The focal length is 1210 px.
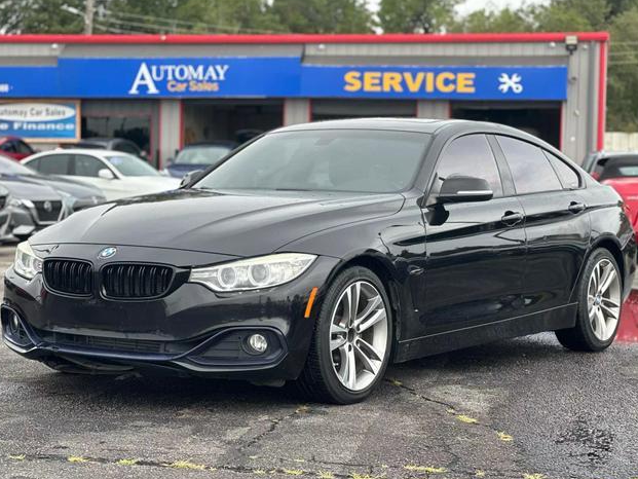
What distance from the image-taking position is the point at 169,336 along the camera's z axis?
5.48 meters

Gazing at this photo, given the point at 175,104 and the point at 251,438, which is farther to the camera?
the point at 175,104

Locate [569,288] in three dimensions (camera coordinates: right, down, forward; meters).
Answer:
(1.56, 0.30, 7.52)

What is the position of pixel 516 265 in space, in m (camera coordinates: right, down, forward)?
(1.14, 0.15, 6.97)

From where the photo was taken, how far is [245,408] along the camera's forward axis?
5.76 m

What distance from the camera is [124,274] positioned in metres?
5.58

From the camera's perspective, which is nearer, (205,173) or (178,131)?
(205,173)

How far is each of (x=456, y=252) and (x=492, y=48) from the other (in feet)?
86.6

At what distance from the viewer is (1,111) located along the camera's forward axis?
1415 inches

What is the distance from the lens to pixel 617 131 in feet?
237

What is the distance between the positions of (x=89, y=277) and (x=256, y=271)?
79cm

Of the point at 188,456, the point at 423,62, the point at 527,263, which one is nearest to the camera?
the point at 188,456

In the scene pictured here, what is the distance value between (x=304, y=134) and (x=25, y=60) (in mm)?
29707

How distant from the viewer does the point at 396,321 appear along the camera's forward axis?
617 cm

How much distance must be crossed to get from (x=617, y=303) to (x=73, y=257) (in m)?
3.92

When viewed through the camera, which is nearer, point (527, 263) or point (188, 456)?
point (188, 456)

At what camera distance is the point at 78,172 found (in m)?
21.0

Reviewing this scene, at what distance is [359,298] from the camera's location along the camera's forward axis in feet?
19.4

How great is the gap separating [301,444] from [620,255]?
12.4 feet

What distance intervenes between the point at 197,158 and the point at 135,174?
20.3 feet

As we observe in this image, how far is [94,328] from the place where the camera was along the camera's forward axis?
5623 mm

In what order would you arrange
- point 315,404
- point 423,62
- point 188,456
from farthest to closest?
point 423,62 > point 315,404 > point 188,456

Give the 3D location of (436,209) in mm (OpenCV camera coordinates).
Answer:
(630, -163, 6511)
